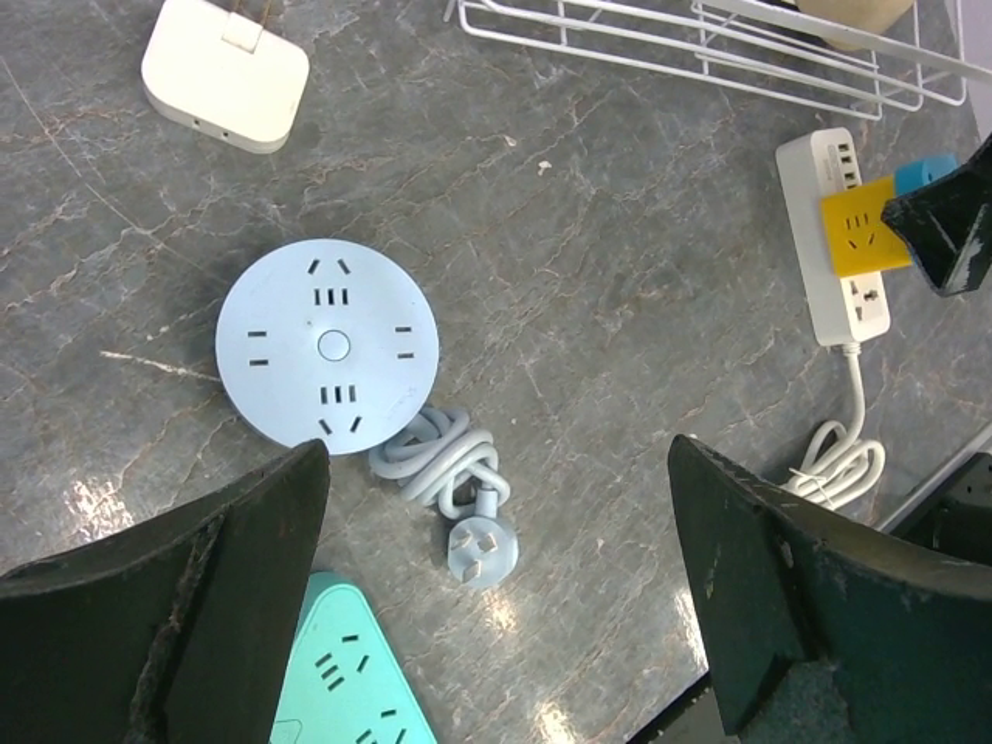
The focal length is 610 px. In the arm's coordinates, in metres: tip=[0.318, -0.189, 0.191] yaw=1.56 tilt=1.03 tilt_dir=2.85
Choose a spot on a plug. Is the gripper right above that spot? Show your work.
Plug: at (484, 549)
Spot straight below the gripper: (368, 440)
Error right in the picture ≈ 0.061 m
Error up in the picture ≈ -0.054 m
Picture right, in the arm's axes = (cos(yaw), sin(yaw)) = (cos(1.56), sin(1.56)) = (0.011, 1.000)
Picture up, in the arm's axes = (-sin(yaw), cos(yaw)) = (-1.000, 0.011)
Move = error right × picture right + error up × picture up = 0.061 × (0.011, 1.000) + (-0.054) × (-1.000, 0.011) = (0.055, 0.060) m
Goal = tip + move = (0.318, -0.189) + (0.055, 0.060) = (0.373, -0.129) m
Distance to move = √(0.055² + 0.060²) = 0.081 m
Lined up (within 0.02 m)? 0.081 ≥ 0.02, so no
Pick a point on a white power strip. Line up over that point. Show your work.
White power strip: at (817, 163)
Spot straight below the gripper: (368, 440)
Error right in the picture ≈ 0.320 m
Error up in the picture ≈ 0.195 m
Picture right, in the arm's axes = (cos(yaw), sin(yaw)) = (cos(1.56), sin(1.56)) = (0.011, 1.000)
Picture up, in the arm's axes = (-sin(yaw), cos(yaw)) = (-1.000, 0.011)
Move = error right × picture right + error up × picture up = 0.320 × (0.011, 1.000) + 0.195 × (-1.000, 0.011) = (-0.191, 0.322) m
Goal = tip + move = (0.318, -0.189) + (-0.191, 0.322) = (0.127, 0.133) m
Distance to move = √((-0.191)² + 0.322²) = 0.374 m
Already lined up (within 0.02 m)? 0.374 ≥ 0.02, so no
